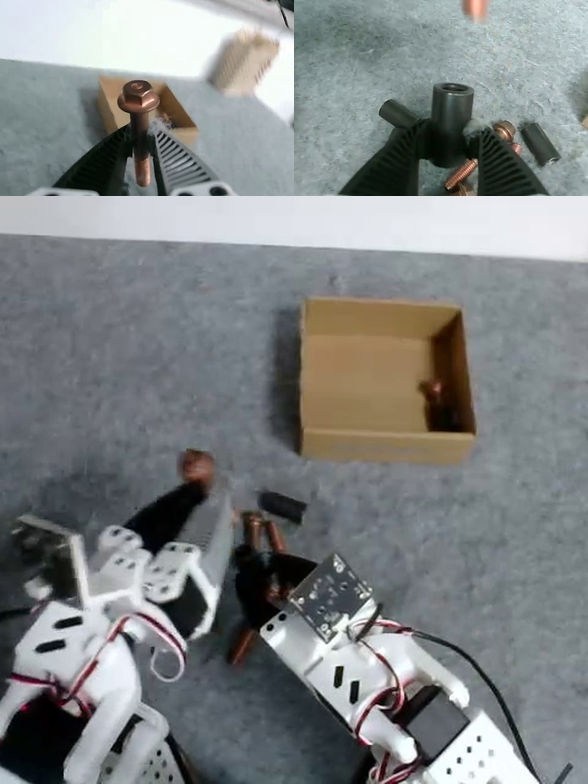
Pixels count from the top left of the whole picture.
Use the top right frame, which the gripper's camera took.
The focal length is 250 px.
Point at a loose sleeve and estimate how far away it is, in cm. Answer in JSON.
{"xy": [540, 143], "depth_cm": 20.8}
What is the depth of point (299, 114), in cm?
21.8
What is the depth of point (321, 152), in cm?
19.7
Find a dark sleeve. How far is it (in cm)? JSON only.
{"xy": [452, 105], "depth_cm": 10.8}
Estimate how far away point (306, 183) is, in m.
0.181
